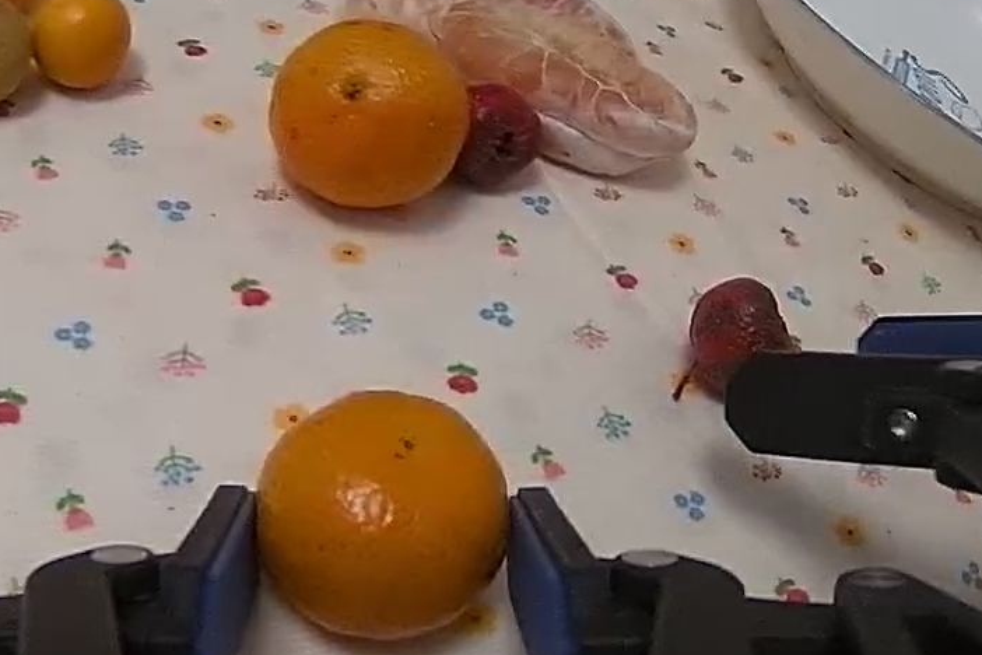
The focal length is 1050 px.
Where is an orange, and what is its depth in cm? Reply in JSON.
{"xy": [379, 501], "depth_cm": 14.3}
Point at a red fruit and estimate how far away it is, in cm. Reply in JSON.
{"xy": [504, 129], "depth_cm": 24.6}
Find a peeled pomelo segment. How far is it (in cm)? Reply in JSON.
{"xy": [511, 21], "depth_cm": 27.6}
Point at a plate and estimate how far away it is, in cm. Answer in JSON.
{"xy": [923, 46], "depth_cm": 39.4}
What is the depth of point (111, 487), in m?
0.17
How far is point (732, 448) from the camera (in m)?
0.21
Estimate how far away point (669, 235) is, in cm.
26.2
